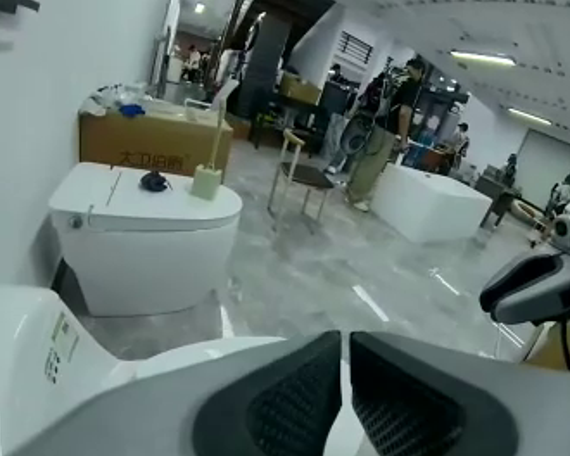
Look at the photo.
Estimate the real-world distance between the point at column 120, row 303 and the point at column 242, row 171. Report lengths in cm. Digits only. 213.1
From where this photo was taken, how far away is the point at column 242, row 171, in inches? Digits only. 114.6
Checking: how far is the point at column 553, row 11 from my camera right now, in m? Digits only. 1.268
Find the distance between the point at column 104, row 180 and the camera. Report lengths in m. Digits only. 0.938
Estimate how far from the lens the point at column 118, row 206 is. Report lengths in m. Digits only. 0.839
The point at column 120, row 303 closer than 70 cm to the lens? No
